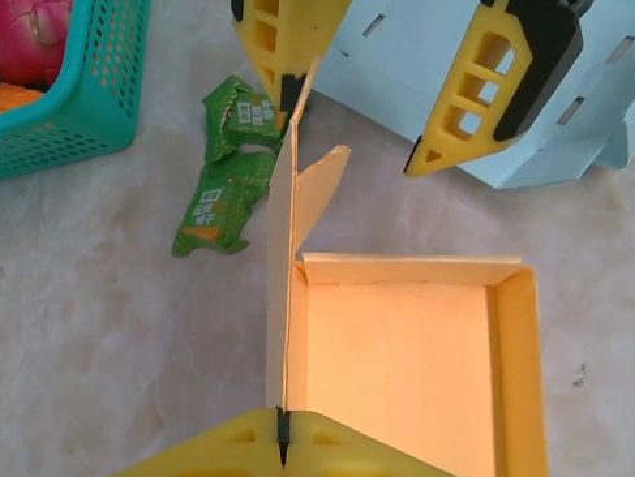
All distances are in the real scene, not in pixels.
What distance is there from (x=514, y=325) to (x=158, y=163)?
0.919 feet

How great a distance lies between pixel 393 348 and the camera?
27.3 cm

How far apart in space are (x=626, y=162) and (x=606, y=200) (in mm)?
28

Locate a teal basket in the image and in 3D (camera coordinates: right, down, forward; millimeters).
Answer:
[67, 119], at (-171, -82, 340)

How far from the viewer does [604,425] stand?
0.812ft

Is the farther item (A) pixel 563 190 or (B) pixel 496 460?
(A) pixel 563 190

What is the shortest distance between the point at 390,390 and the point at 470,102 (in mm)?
164

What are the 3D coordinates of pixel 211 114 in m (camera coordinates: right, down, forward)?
(-0.077, -0.090, 0.370)

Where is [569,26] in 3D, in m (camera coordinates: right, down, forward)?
(0.063, -0.053, 0.134)

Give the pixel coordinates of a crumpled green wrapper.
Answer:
(222, 184)

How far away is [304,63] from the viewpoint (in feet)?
0.637

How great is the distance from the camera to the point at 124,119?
0.391 metres

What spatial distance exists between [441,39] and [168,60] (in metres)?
0.225

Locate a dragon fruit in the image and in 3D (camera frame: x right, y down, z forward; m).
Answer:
(9, 22), at (-0.237, -0.166, 0.380)

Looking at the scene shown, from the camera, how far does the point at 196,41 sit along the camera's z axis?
426 mm

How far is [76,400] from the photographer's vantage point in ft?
1.156

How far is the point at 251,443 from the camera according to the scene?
7.6 centimetres

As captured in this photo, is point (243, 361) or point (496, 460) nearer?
point (496, 460)

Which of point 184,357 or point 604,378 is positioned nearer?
point 604,378

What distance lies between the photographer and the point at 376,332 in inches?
10.81
